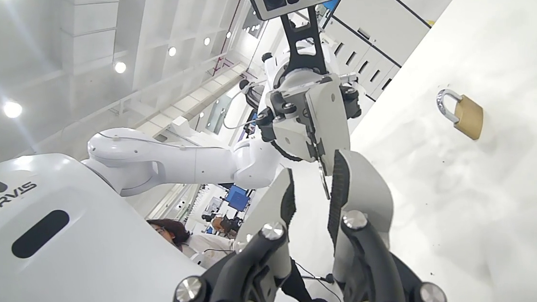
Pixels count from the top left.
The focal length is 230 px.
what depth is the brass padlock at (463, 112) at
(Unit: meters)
0.252 meters.
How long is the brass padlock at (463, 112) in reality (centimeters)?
6.3 centimeters.
